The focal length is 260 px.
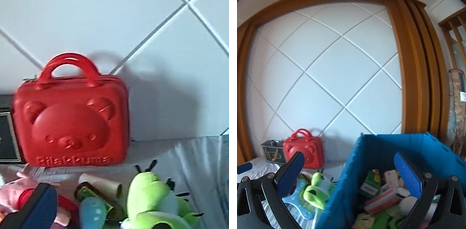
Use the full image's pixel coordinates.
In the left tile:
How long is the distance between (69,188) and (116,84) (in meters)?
0.28

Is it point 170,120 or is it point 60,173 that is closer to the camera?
point 60,173

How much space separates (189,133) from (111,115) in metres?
0.34

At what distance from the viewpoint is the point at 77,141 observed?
24.88 inches

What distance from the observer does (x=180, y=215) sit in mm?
465

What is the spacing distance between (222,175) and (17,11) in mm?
725

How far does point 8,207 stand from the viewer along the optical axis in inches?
20.07

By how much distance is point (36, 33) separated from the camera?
691mm

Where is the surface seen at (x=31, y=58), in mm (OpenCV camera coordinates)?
(-242, -162, 718)

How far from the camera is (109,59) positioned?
72.9 centimetres

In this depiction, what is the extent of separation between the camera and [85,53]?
0.72 m

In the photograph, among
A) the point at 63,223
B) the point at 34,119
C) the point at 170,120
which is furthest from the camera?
the point at 170,120

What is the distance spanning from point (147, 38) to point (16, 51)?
38.3cm

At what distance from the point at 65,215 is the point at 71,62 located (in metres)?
0.36

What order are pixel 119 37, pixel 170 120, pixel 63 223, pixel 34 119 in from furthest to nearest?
pixel 170 120 → pixel 119 37 → pixel 34 119 → pixel 63 223

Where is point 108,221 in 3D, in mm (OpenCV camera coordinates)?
(-18, 229, 525)

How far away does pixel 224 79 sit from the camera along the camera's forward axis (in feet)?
2.50

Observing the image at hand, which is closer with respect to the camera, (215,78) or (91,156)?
(91,156)

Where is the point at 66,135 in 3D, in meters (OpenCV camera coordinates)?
(-0.118, 0.051, 0.625)

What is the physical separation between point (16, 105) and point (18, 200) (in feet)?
0.77

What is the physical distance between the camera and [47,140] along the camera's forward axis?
0.63m

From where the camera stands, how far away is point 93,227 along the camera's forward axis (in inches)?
18.24

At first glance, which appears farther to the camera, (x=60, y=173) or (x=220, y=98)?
(x=220, y=98)
